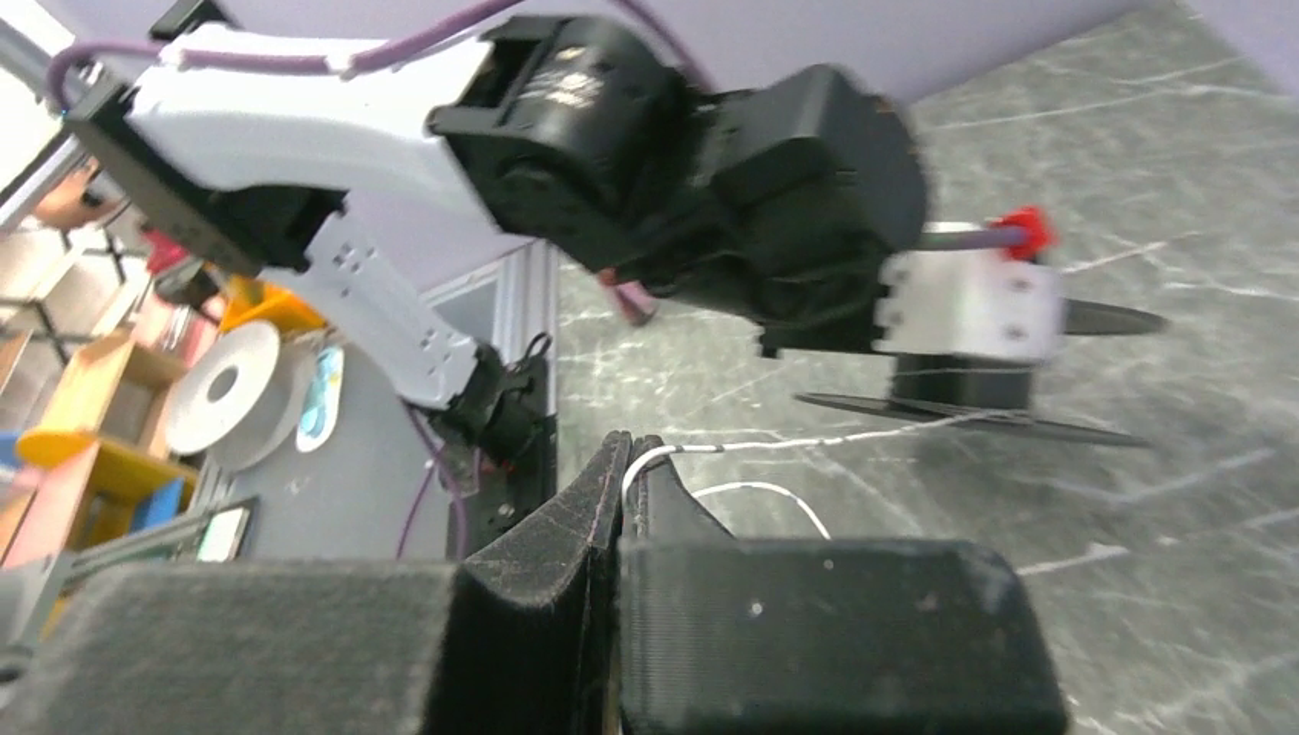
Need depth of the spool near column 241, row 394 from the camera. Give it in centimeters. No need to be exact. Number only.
86
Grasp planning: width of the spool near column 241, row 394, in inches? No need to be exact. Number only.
7
